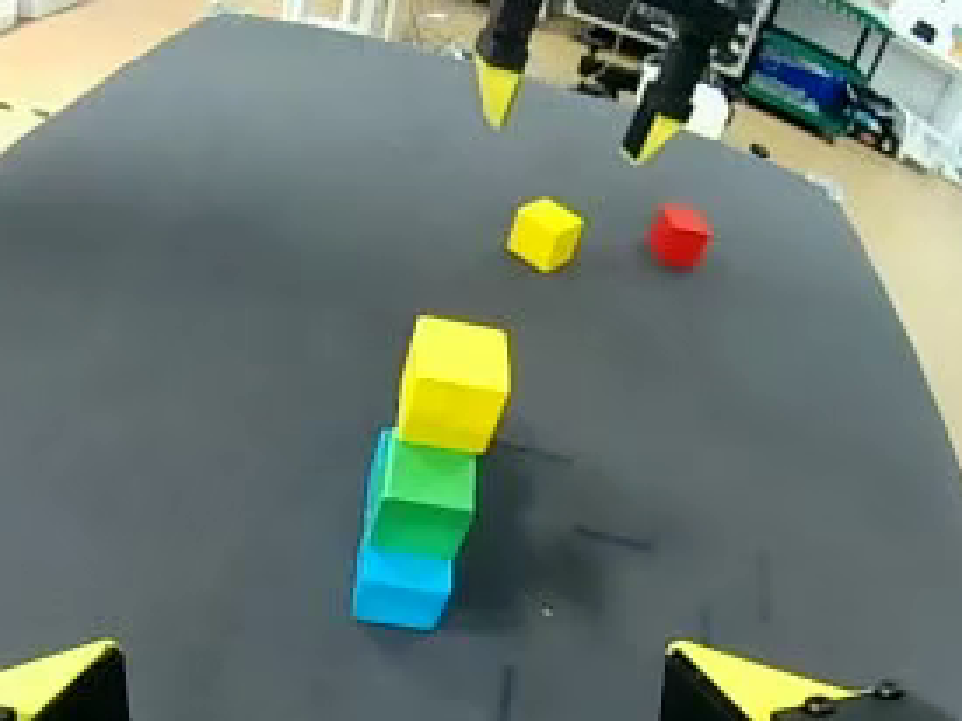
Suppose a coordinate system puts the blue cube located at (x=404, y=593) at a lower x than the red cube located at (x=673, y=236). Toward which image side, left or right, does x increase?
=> Right.
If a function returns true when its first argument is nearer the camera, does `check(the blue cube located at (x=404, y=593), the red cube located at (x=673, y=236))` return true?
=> Yes.
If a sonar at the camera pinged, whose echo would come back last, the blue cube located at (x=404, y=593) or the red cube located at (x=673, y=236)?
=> The red cube.
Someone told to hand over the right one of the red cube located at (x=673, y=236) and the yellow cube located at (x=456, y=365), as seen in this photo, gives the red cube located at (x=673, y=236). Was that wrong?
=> No.
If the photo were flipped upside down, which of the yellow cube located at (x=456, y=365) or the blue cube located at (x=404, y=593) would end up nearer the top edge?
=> The blue cube.
